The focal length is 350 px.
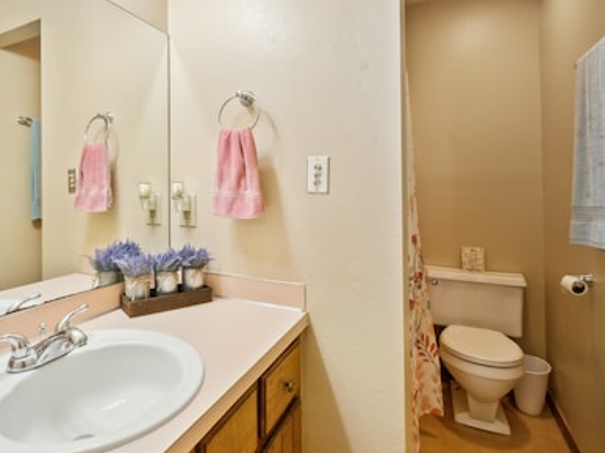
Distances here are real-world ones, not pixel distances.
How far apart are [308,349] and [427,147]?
6.10ft

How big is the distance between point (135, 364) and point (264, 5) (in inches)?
48.3

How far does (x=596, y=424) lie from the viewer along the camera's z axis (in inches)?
70.5

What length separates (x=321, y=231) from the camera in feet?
3.92

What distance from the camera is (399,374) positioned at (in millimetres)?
1164

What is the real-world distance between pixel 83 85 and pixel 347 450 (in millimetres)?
1466

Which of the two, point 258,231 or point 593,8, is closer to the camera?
point 258,231

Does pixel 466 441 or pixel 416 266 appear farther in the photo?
pixel 466 441

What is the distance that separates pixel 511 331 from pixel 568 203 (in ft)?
2.69

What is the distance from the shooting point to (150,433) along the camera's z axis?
0.55 metres

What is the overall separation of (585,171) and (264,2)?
1.39m

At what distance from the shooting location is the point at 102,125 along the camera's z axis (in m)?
1.09

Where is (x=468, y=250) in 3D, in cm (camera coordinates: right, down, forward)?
(103, 14, 258)

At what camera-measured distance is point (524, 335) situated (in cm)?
257

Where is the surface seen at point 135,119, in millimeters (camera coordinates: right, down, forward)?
(-651, -415, 1213)

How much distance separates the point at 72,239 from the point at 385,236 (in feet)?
3.23

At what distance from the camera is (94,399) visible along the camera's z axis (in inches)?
32.0

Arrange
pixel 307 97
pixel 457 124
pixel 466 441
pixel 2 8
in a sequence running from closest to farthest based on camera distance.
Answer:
pixel 2 8
pixel 307 97
pixel 466 441
pixel 457 124

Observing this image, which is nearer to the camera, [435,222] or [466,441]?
[466,441]

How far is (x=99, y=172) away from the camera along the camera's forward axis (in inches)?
42.7

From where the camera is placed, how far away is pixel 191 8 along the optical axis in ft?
4.12

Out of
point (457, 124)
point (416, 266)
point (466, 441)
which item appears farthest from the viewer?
point (457, 124)

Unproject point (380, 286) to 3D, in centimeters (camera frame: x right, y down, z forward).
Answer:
(22, 18, 116)
